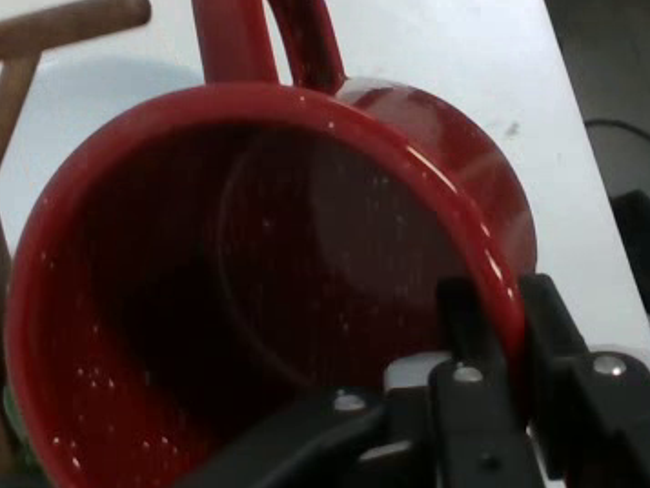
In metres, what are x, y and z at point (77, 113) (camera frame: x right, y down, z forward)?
(-0.141, -0.074, 0.627)

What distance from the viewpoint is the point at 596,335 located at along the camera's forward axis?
0.555 m

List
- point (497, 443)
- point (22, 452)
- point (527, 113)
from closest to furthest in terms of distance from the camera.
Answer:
point (497, 443) → point (22, 452) → point (527, 113)

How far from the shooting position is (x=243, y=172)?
0.243 meters

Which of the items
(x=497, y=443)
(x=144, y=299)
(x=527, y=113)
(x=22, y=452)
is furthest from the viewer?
(x=527, y=113)

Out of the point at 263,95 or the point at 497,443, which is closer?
the point at 497,443

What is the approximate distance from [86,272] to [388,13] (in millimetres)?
531

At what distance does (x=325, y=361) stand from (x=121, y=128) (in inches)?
3.60

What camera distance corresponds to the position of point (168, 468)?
8.79 inches

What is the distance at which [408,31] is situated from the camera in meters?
0.701

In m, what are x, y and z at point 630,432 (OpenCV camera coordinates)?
(0.035, 0.022, 0.128)

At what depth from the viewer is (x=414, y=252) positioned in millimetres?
239

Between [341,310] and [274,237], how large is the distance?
0.023m

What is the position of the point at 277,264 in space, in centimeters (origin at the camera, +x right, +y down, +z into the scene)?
(-1.1, 0.5, 25.2)

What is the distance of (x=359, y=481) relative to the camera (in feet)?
0.463

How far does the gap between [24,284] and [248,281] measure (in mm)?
68

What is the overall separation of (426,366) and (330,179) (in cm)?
8.6

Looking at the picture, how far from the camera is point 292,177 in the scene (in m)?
0.244

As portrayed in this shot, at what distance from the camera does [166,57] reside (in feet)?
2.185

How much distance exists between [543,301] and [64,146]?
1.545 ft

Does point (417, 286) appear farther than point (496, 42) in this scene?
No

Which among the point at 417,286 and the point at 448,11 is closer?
the point at 417,286

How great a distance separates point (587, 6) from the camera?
1709 mm
